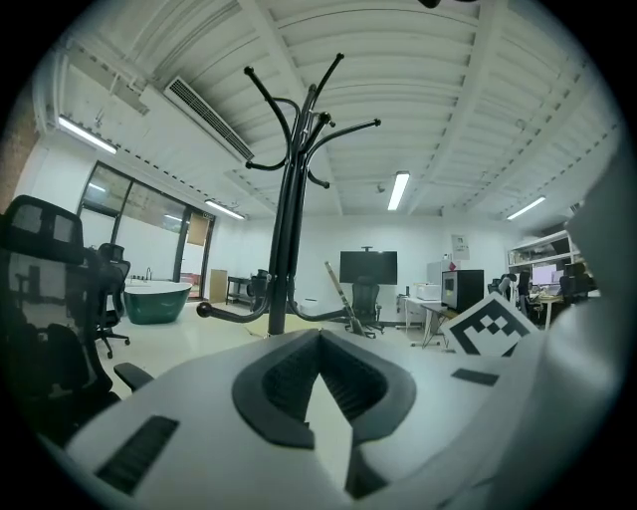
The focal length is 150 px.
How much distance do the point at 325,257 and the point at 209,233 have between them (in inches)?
172.78

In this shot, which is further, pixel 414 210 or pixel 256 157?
pixel 414 210

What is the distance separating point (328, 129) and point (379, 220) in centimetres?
307.3

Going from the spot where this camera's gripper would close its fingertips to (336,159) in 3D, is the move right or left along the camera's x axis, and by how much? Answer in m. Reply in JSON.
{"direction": "right", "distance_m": 0.330}

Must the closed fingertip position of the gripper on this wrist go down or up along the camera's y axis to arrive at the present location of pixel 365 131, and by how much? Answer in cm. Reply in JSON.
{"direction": "up", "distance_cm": 190.2}

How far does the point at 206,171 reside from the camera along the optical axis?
114.28 inches

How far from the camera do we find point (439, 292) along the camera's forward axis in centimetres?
251.8

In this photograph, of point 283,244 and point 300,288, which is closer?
point 283,244

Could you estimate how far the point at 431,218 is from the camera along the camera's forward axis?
12.790 ft

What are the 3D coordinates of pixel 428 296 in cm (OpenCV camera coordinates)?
(221.6, 94.1, 259.5)

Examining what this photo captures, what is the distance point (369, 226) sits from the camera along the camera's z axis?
440.2cm

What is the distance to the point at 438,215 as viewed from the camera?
3.850 metres

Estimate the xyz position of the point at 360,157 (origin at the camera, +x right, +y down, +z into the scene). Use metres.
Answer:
(0.782, -1.741, 2.527)

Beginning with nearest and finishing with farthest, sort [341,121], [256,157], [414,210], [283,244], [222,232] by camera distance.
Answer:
[283,244], [341,121], [256,157], [414,210], [222,232]

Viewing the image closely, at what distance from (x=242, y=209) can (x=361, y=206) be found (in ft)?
13.846

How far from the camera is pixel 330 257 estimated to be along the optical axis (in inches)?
178.35

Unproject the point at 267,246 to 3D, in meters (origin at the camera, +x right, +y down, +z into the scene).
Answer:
(-1.876, -0.130, 5.255)

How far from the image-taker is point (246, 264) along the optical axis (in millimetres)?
5376

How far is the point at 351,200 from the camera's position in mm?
4141

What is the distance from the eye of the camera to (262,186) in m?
3.687

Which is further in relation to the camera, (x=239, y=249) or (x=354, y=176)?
(x=239, y=249)

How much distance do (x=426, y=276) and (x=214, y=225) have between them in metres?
7.304

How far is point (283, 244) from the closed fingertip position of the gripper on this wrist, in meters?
0.223

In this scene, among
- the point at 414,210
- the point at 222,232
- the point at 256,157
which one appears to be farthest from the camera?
the point at 222,232

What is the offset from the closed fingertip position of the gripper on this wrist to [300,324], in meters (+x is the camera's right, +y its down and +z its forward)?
(-0.194, 0.666, 1.254)

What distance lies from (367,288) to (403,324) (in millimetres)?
1697

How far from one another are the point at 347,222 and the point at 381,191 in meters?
1.894
